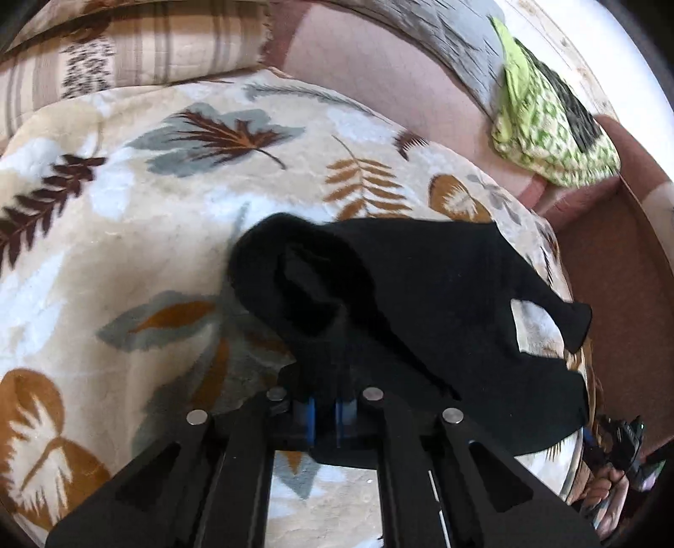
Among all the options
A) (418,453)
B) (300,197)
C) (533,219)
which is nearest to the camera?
(418,453)

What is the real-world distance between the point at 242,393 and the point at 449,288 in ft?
0.551

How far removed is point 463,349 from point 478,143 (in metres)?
0.484

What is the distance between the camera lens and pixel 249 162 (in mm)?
194

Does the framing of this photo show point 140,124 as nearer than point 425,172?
Yes

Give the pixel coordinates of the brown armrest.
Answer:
(607, 270)

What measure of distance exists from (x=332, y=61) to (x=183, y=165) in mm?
399

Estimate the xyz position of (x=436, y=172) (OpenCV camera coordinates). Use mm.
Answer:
(171, -156, 344)

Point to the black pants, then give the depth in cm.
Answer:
[421, 304], 17.5 cm

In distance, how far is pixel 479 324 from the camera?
0.639 feet

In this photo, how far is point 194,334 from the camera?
0.119 metres

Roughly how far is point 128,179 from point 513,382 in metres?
0.365

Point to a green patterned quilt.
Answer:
[548, 139]

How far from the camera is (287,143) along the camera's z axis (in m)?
0.227

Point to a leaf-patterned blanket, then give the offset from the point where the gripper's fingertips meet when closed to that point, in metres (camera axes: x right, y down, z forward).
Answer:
(127, 211), offset (-0.128, -0.076, -0.001)

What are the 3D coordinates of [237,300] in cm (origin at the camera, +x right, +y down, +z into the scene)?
(-4.7, 1.4, 13.6)

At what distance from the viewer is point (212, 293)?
0.133 metres

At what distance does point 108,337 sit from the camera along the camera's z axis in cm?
9.8

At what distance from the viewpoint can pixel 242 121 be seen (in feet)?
0.725

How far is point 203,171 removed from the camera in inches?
6.67

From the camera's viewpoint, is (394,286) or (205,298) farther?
(394,286)
